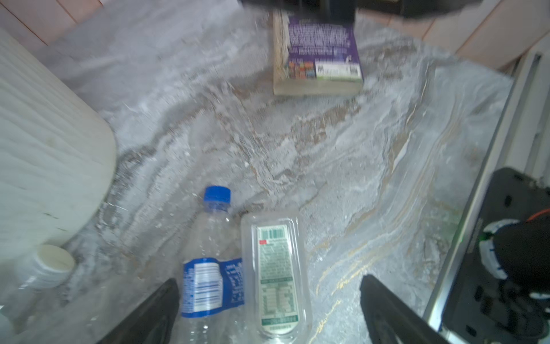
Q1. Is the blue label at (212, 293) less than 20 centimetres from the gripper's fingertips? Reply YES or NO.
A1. YES.

